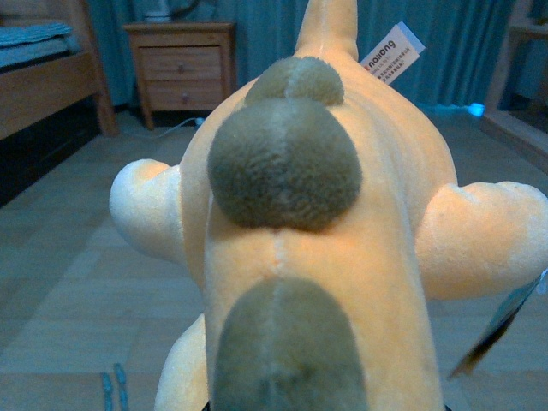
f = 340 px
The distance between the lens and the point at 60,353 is 695 millimeters.
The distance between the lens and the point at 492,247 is 111 millimeters.
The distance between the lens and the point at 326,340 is 55 millimeters.
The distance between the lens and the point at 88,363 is 676 millimeters.
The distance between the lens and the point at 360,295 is 61 millimeters.
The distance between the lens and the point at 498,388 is 614 millimeters.
